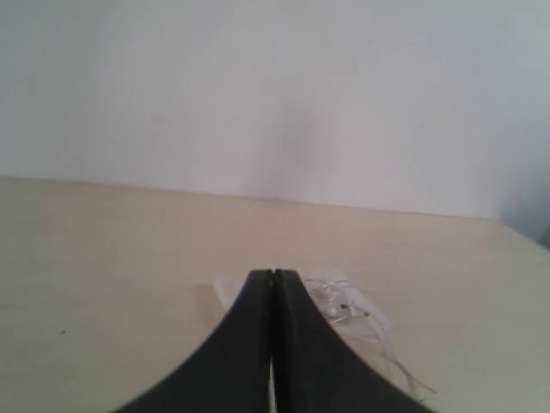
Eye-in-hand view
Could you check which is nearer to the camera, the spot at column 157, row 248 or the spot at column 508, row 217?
The spot at column 157, row 248.

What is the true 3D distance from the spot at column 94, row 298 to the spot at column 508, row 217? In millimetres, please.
1007 mm.

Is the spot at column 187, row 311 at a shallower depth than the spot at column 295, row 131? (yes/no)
Yes.

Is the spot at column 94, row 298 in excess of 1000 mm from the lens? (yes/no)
No.

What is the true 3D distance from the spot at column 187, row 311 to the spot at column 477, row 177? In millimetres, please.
779 mm.

